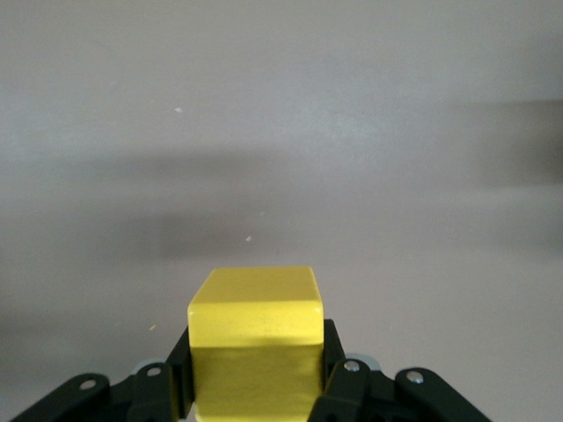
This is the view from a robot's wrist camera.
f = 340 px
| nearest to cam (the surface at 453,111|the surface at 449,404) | The surface at 449,404. |
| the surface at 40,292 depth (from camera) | 42.9 cm. |
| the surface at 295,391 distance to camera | 13.0 cm. |
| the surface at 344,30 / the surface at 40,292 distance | 49.1 cm. |
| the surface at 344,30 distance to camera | 38.4 cm. |
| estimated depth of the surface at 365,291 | 44.5 cm. |
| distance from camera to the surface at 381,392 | 10.8 cm. |
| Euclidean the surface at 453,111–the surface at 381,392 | 38.7 cm. |
